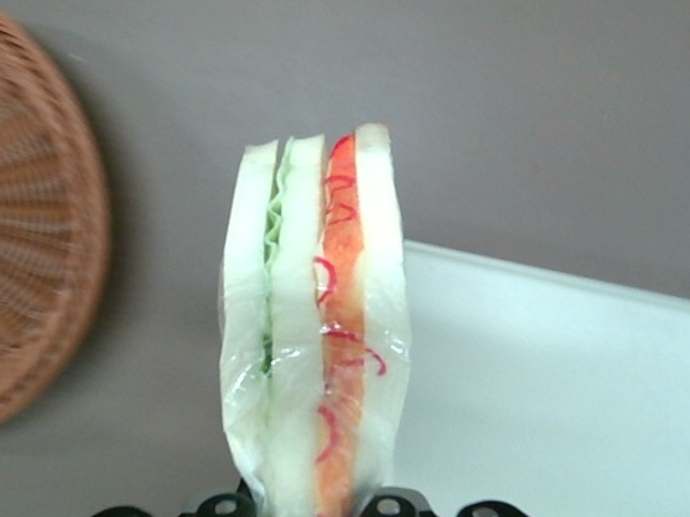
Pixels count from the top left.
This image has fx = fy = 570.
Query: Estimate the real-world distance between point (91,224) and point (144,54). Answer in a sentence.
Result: The vector from point (91,224) to point (144,54) has a length of 12.5 cm.
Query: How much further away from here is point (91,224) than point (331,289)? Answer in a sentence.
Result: The camera's distance to point (91,224) is greater than its distance to point (331,289) by 19.8 cm.
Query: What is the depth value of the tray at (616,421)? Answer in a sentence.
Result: In this image, the depth of the tray at (616,421) is roughly 39.4 cm.
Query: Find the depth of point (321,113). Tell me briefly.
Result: Judging by eye, point (321,113) is 38.1 cm from the camera.
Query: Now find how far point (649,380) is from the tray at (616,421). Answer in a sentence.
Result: Taking depth into account, the tray at (616,421) and point (649,380) are 3.7 cm apart.
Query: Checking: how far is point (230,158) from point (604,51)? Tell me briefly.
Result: The estimated distance from point (604,51) to point (230,158) is 25.7 cm.
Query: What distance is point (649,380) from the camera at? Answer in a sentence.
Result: The distance between the camera and point (649,380) comes out to 39.1 cm.
